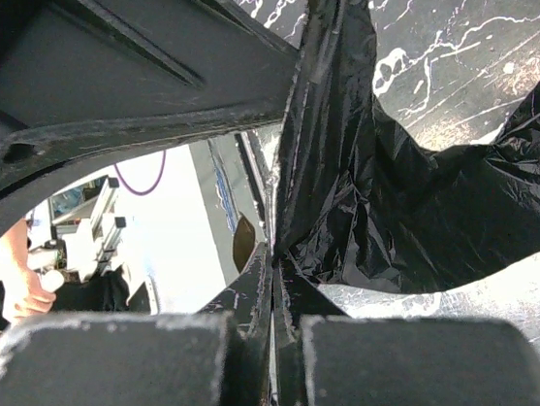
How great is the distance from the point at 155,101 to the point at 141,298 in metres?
0.837

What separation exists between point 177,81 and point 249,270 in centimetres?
5.6

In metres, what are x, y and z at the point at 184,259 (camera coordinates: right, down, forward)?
(-0.146, 0.097, 0.653)

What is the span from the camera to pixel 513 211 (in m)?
0.242

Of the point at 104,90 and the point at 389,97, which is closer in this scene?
the point at 104,90

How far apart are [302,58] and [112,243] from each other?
1024mm

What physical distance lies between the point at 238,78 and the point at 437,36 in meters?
0.242

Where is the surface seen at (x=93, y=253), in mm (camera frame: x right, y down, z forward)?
(-512, 145, 1108)

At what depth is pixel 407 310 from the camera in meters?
0.310

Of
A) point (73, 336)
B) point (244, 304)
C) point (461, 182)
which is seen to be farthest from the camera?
point (461, 182)

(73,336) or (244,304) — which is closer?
(73,336)

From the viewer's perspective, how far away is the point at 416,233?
10.26 inches

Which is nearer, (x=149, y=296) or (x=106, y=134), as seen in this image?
(x=106, y=134)

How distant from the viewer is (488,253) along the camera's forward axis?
0.255 meters

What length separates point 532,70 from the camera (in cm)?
23.1

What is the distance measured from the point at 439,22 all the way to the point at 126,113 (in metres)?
0.269

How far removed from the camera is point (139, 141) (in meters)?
0.103

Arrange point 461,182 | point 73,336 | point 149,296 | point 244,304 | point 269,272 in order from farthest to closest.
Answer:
point 149,296, point 461,182, point 269,272, point 244,304, point 73,336

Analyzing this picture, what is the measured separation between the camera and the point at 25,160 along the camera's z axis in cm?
9.0

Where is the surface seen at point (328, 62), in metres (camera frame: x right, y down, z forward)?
(0.017, -0.040, 0.109)

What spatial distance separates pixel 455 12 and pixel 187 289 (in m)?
0.548

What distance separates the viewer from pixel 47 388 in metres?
0.031

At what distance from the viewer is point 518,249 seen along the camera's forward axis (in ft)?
0.794
